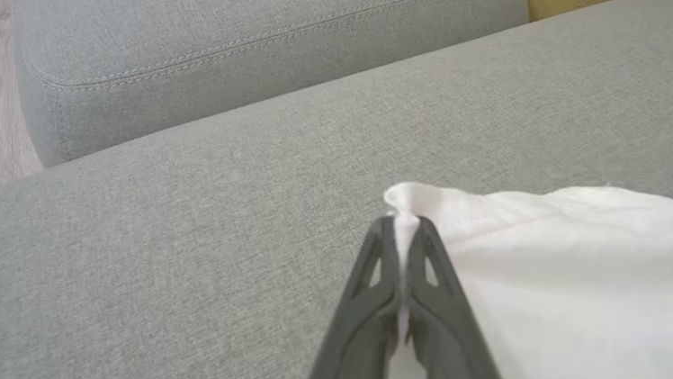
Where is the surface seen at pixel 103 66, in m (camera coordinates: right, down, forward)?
(-0.193, -0.104, 0.396)

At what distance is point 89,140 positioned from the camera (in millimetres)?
406

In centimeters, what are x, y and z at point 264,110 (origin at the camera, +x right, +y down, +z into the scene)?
(-4.7, -5.4, 30.9)

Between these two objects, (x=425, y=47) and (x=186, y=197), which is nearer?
(x=186, y=197)

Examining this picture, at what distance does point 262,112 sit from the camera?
0.307m

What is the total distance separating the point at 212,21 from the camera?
1.363 ft

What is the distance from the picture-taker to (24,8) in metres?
0.462

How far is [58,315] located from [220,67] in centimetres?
26.4

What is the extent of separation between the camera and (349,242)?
0.209m

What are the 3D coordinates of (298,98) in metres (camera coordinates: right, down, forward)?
(-0.026, -0.065, 0.321)

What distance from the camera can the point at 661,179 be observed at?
8.30 inches

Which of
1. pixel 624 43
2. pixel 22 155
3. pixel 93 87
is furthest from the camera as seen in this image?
pixel 22 155

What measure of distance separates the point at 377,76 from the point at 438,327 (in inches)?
10.71

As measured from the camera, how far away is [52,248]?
233 mm

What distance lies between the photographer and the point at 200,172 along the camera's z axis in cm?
26.0

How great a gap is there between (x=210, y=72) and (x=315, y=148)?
19.5cm

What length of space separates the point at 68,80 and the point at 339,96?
0.243m

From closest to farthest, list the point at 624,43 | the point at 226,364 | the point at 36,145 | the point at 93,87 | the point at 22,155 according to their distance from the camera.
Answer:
the point at 226,364 → the point at 624,43 → the point at 93,87 → the point at 36,145 → the point at 22,155

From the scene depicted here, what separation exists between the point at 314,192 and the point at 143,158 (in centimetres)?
11.3

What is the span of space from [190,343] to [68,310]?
0.061 metres

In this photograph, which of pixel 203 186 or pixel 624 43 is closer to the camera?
pixel 203 186

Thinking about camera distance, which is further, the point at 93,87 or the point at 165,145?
the point at 93,87

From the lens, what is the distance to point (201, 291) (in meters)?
0.202
